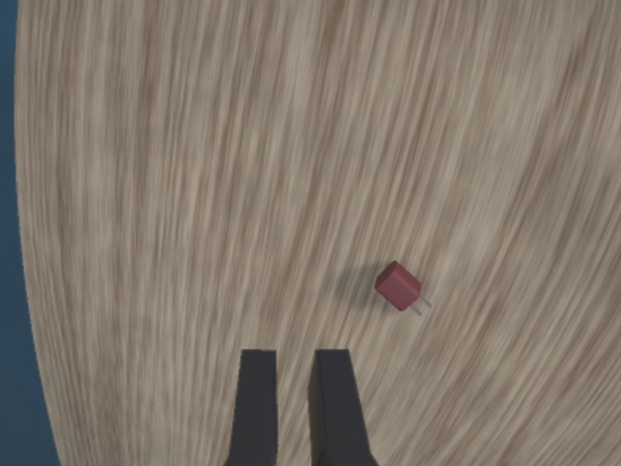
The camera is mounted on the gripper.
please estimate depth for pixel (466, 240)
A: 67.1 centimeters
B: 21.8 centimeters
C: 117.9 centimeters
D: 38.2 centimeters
D
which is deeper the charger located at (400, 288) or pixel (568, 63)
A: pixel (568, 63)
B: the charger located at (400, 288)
B
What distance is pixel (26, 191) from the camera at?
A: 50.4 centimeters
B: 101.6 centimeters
A
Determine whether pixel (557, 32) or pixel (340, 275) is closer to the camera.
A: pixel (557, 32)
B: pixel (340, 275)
A
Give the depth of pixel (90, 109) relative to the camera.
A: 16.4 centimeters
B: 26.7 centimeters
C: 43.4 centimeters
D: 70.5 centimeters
C
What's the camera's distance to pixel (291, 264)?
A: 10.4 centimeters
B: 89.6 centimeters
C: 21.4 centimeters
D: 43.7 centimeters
D
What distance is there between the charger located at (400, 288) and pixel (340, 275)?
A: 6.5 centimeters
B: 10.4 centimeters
A
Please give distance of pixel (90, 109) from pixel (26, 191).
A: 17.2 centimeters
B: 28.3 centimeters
A
